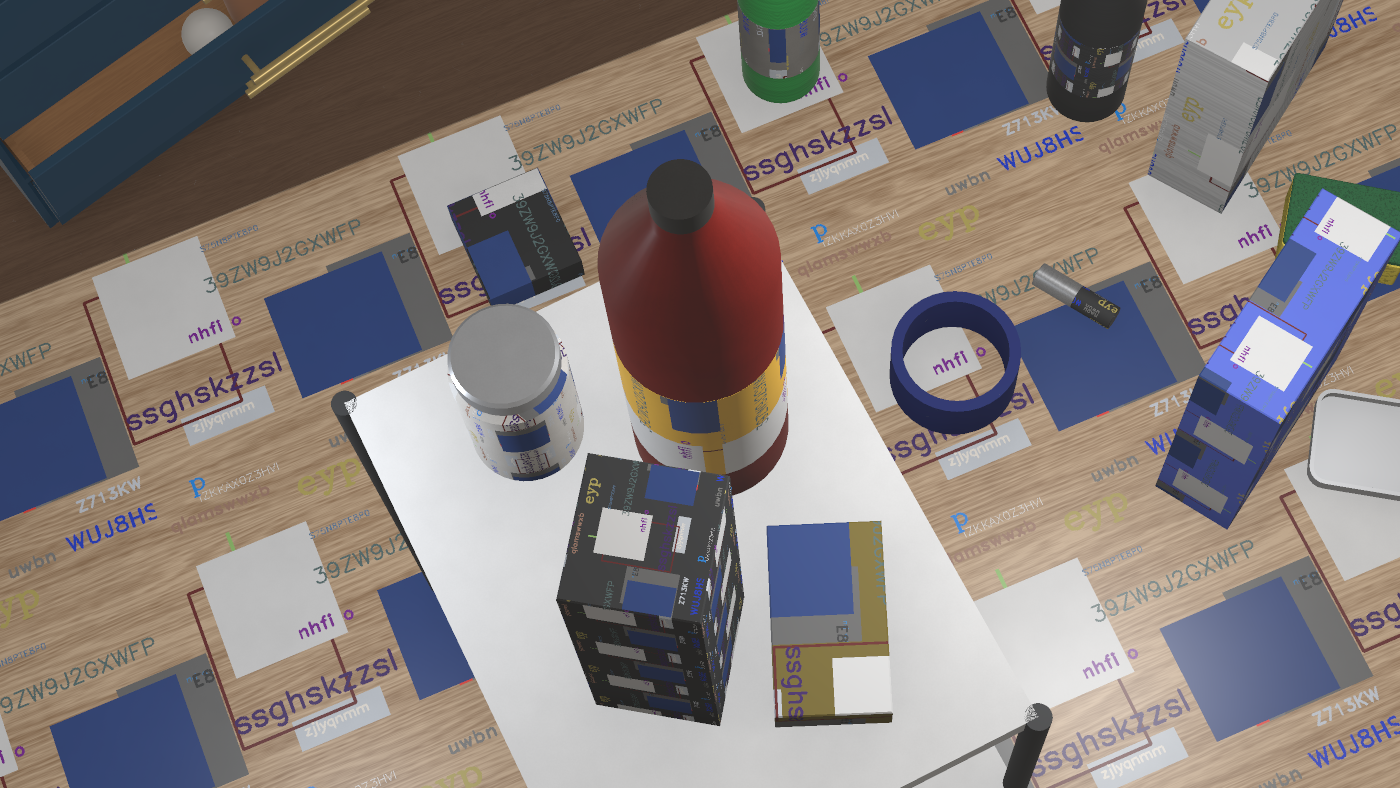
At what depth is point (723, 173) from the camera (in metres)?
1.847

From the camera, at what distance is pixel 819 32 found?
1816 millimetres

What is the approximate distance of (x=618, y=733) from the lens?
52.10 inches

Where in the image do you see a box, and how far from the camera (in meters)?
[829,624], 1.315 meters

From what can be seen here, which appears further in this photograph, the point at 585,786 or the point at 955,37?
the point at 955,37

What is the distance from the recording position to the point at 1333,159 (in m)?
1.826

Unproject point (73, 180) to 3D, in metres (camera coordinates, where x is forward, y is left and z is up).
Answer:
(2.569, 0.660, 0.225)

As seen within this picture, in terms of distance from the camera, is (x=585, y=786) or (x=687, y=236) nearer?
(x=687, y=236)

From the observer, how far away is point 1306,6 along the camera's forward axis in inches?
64.42

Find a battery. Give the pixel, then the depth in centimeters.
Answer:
(1076, 296), 177.9 centimeters

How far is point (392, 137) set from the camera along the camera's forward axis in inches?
108.17

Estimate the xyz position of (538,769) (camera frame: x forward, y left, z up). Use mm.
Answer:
(1319, 87, -203)

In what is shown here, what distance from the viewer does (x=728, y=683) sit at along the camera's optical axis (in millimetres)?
1330

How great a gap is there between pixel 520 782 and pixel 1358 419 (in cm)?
65.0

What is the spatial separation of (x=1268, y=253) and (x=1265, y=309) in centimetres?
26.4

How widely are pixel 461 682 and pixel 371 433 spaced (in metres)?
0.373

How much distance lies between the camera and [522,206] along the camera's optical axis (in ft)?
5.957

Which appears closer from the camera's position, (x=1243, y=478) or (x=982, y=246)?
(x=1243, y=478)

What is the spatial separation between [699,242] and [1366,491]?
78.6 cm
